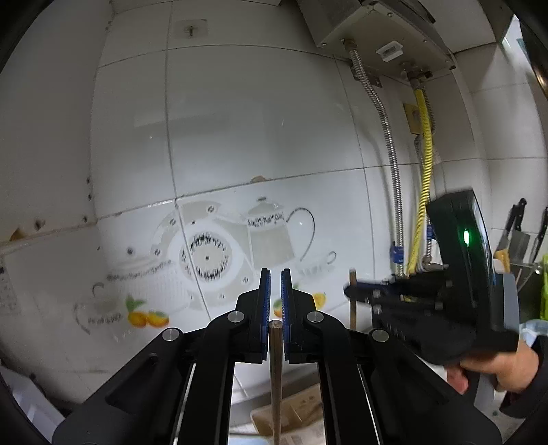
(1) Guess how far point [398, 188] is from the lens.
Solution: approximately 35.4cm
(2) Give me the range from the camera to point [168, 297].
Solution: approximately 25.7cm
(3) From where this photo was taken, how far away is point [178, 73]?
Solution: approximately 23.7cm
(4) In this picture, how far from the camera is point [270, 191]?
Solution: approximately 30.6cm
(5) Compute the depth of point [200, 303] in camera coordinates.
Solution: approximately 27.6cm
